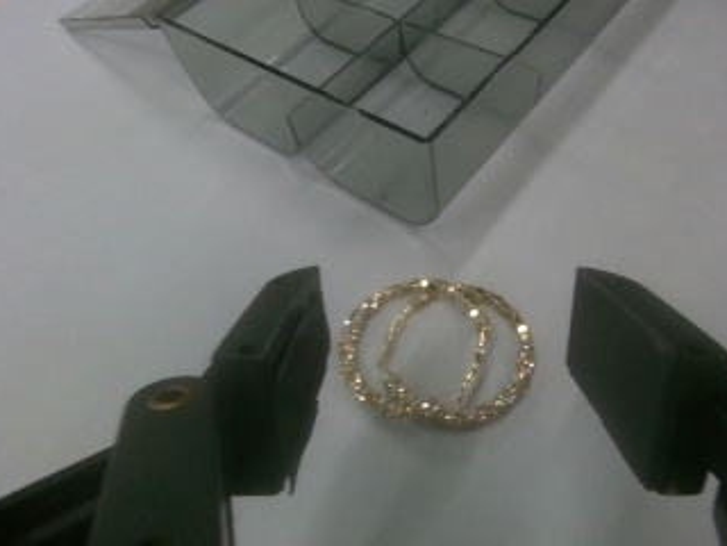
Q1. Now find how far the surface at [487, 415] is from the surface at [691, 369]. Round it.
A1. approx. 7 centimeters

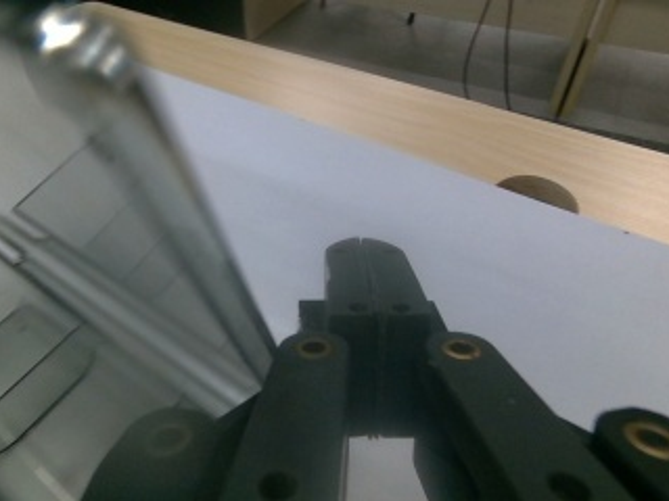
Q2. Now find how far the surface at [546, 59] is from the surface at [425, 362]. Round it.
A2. approx. 166 centimeters

